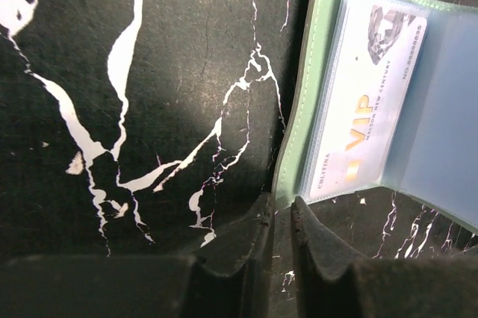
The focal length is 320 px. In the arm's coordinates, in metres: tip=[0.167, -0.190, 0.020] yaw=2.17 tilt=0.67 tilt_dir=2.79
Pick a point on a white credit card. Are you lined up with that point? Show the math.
White credit card: at (379, 33)
Going straight down, the gripper lands at: (274, 192)
Offset right in the image ≈ 0.048 m
Offset up in the image ≈ 0.069 m
Image right, in the arm's axes = (cos(yaw), sin(yaw)) = (cos(2.17), sin(2.17)) = (-0.564, 0.826)
Image up, in the arm's axes = (-sin(yaw), cos(yaw)) = (-0.826, -0.564)
Move = offset right * image right + offset up * image up = 0.048 * (-0.564, 0.826) + 0.069 * (-0.826, -0.564) = (-0.084, 0.001) m
Target = tip + move = (0.167, -0.190) + (-0.084, 0.001) = (0.083, -0.189) m
Length of the move = sqrt((-0.084)^2 + 0.001^2) = 0.084 m
Lined up (within 0.02 m)? 0.084 >= 0.02, so no
